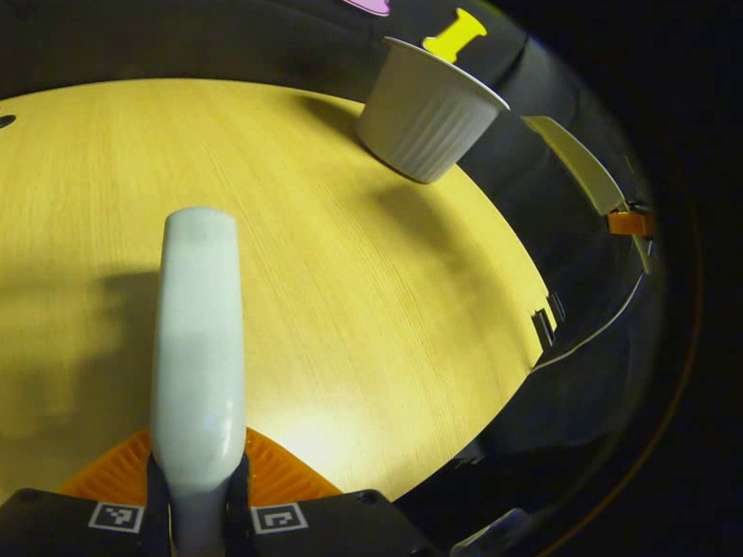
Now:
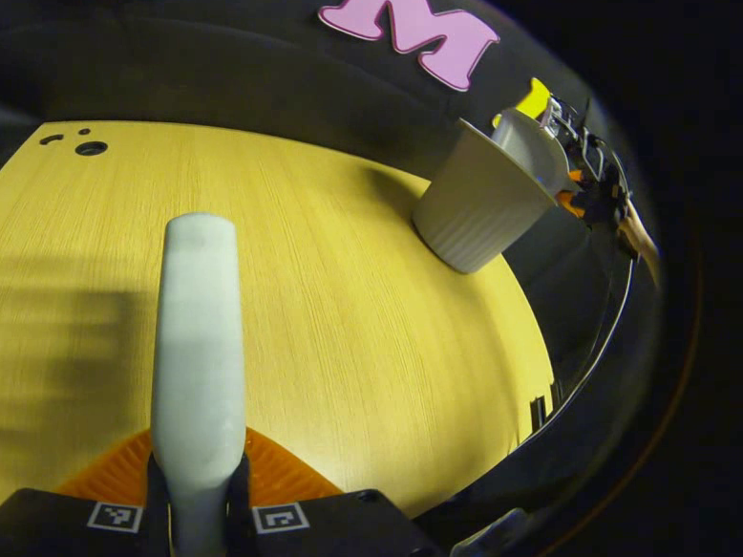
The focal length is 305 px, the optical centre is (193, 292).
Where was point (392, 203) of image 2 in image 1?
[333, 125]
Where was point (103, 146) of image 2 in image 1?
[12, 119]
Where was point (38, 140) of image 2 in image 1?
out of view
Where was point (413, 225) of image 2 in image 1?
[359, 143]
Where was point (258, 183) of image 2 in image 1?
[178, 123]
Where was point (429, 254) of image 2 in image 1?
[383, 169]
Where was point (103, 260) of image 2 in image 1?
[16, 226]
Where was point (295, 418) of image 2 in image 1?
[264, 363]
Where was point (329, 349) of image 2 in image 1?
[287, 276]
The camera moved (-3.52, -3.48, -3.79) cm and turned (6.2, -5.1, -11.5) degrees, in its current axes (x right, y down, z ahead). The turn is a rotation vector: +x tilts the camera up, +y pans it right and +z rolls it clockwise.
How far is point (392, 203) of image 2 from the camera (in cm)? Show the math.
Same point in image 1: (333, 125)
Lens distortion: too large to triangulate
Depth by eye ≈ 46.7 cm
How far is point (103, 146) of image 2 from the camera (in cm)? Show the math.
Same point in image 1: (12, 119)
Lens distortion: too large to triangulate
Depth by eye ≈ 43.0 cm
